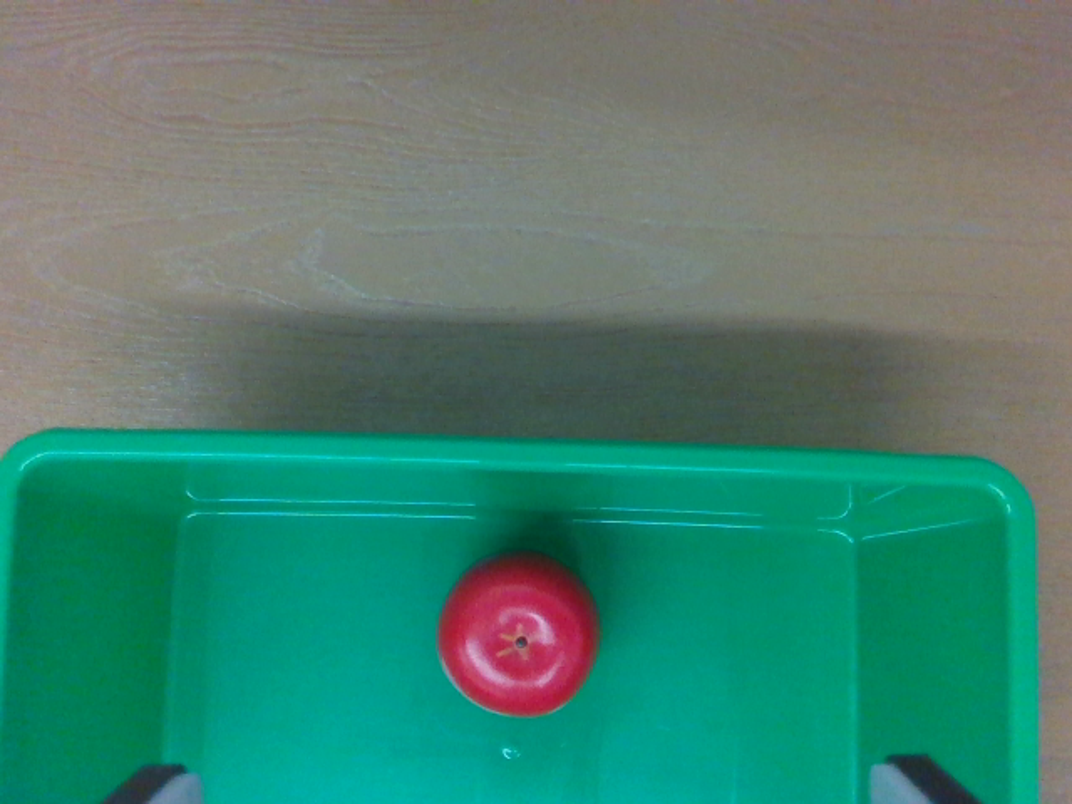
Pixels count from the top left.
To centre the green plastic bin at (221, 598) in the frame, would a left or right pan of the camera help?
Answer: left
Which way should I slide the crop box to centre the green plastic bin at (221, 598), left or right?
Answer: left
